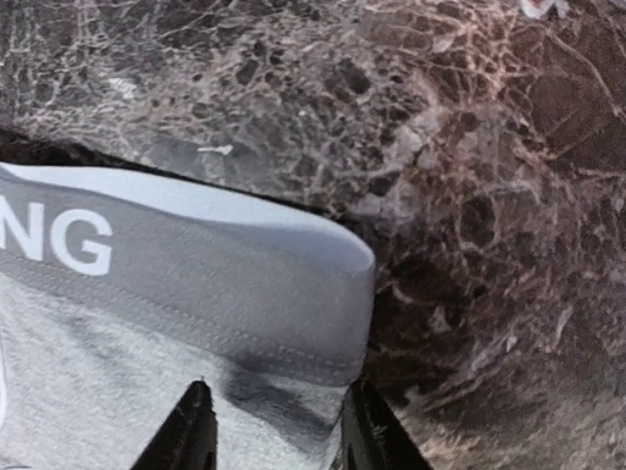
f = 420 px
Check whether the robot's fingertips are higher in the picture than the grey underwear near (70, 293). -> no
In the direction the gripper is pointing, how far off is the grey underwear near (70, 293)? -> 2.5 cm
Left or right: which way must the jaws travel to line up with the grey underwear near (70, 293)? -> left
